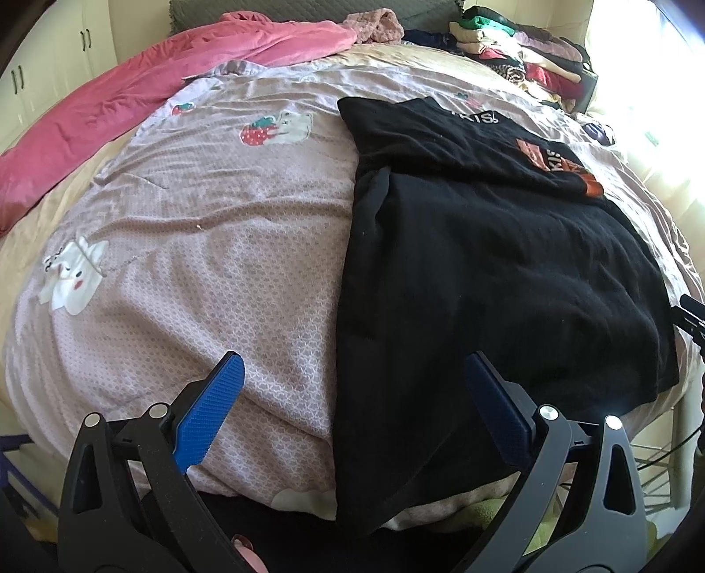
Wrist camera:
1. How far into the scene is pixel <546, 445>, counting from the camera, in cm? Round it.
5
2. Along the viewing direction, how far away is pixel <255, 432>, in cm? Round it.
12
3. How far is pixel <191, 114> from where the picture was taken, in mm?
353
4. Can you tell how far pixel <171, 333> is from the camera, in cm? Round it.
13
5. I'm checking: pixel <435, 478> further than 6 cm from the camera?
Yes.
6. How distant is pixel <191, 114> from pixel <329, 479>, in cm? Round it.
54
